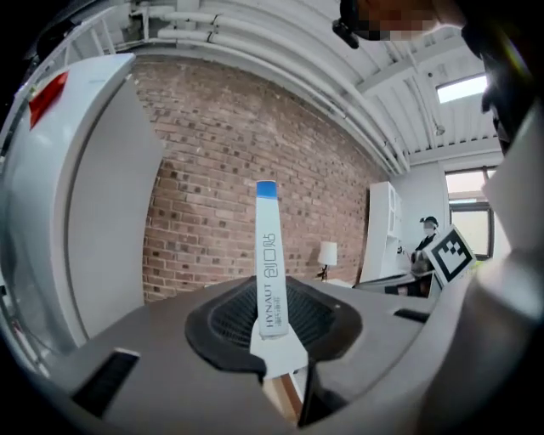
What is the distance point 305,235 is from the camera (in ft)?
3.411

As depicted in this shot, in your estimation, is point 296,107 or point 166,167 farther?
point 296,107

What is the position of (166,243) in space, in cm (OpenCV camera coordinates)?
(-60.6, 16.2, 60.7)

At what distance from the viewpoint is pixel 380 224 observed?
1.277m

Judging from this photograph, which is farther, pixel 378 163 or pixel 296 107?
pixel 378 163

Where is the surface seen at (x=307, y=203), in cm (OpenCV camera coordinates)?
(30.4, -10.2, 104.8)

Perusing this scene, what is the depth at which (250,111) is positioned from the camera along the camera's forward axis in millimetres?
823

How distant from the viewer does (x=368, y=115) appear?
1.032 metres

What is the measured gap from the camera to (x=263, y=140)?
0.874m

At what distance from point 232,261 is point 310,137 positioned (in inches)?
49.54

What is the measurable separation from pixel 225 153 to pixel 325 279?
1246mm

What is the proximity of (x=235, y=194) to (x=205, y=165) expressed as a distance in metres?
0.268

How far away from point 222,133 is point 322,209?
1.018 m

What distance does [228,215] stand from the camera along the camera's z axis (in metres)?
0.772

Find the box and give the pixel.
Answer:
(268, 254)

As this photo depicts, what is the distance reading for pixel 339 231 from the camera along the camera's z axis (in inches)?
48.98

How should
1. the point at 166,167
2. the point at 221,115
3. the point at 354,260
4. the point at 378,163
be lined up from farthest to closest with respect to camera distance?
the point at 378,163
the point at 354,260
the point at 221,115
the point at 166,167

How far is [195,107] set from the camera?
0.646 m
